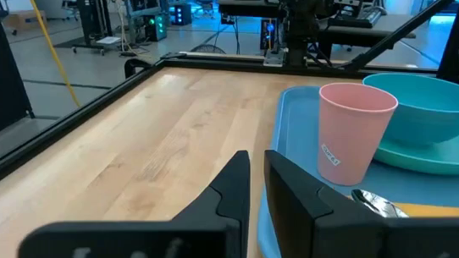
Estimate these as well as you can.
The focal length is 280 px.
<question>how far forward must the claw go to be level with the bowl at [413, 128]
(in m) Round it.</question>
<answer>0.23</answer>
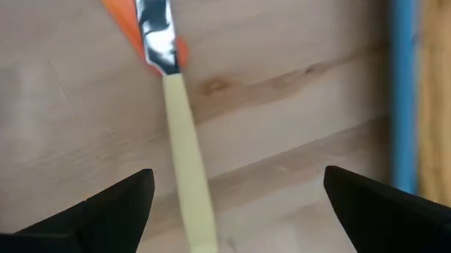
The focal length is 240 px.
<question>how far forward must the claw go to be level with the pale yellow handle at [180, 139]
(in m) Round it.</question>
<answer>0.04</answer>
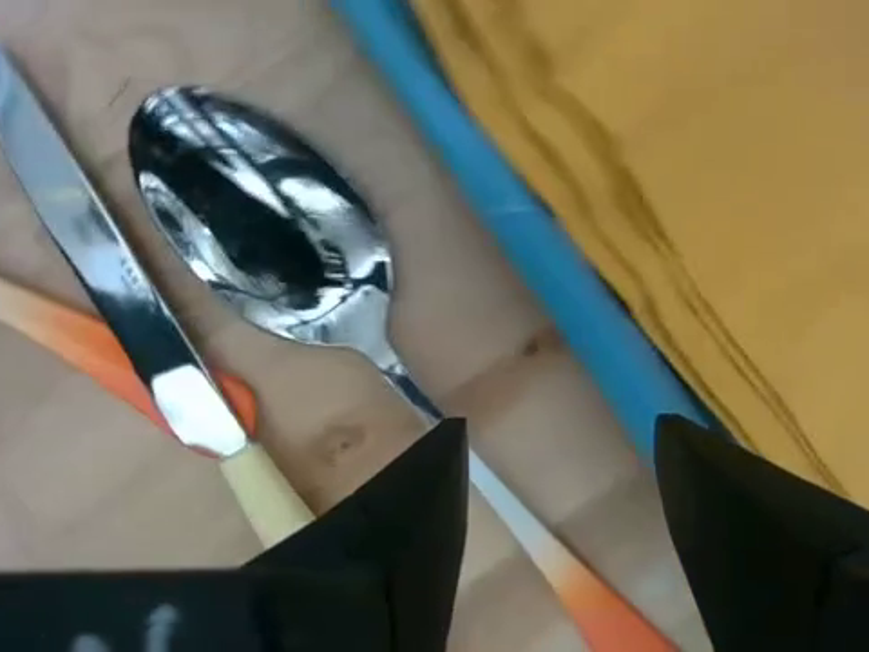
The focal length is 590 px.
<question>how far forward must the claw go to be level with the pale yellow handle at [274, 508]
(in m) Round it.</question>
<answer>0.04</answer>
